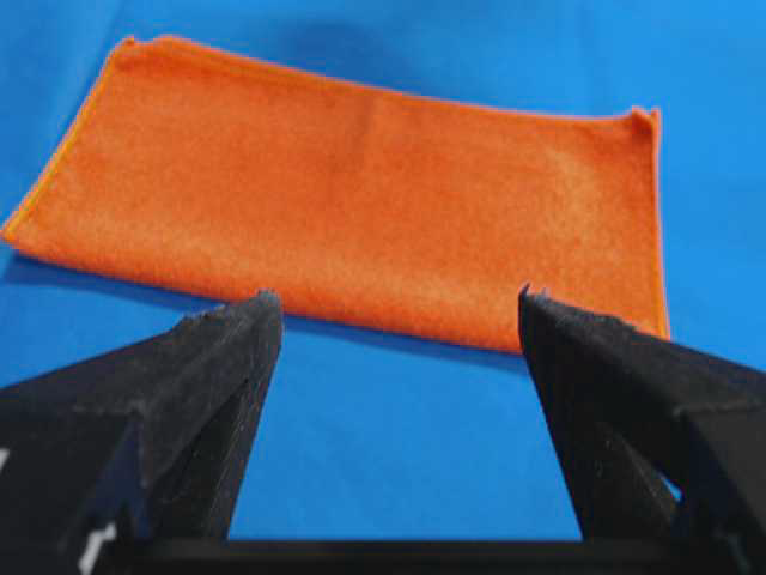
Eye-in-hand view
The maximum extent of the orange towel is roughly 0.299 m.
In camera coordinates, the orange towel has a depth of 0.376 m.
